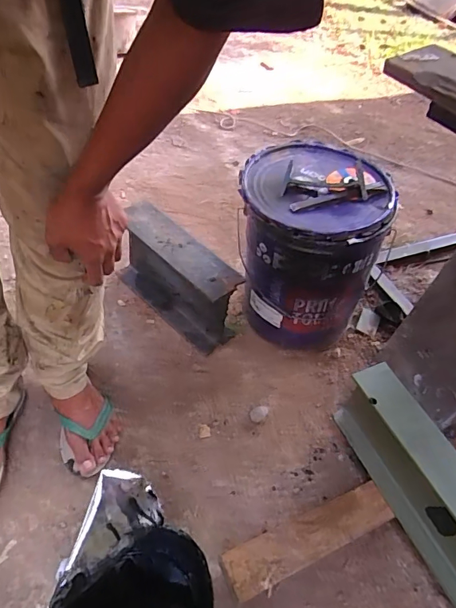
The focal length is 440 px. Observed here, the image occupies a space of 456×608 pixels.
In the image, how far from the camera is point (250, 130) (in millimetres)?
1832

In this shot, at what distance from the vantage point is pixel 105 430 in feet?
2.781

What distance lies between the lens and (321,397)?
3.223 feet

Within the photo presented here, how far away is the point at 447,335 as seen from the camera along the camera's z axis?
0.860m

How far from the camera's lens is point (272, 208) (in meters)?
0.815

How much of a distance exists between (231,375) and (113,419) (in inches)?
10.98

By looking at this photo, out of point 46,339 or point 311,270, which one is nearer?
point 46,339

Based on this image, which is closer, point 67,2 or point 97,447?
point 67,2

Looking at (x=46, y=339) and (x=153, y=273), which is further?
(x=153, y=273)

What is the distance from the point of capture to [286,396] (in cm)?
98.1

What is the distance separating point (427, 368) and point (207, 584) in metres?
0.614

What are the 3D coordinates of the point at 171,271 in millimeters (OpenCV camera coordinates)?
(-139, -81, 1078)

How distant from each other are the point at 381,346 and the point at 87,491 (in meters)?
0.724

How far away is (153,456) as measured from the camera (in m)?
0.849

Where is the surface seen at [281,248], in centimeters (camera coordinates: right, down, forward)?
(10.1, -10.4, 83.0)

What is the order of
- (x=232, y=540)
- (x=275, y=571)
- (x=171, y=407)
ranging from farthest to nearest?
(x=171, y=407)
(x=232, y=540)
(x=275, y=571)

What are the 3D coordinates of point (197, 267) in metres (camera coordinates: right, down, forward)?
(-0.065, -0.080, 0.952)

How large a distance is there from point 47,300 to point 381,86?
236.6 centimetres

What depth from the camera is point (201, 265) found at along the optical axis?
0.957 m

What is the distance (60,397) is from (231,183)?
978 mm

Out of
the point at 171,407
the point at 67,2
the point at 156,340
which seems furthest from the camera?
the point at 156,340

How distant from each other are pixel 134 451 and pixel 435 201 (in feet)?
4.279

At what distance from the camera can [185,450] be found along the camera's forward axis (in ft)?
2.861
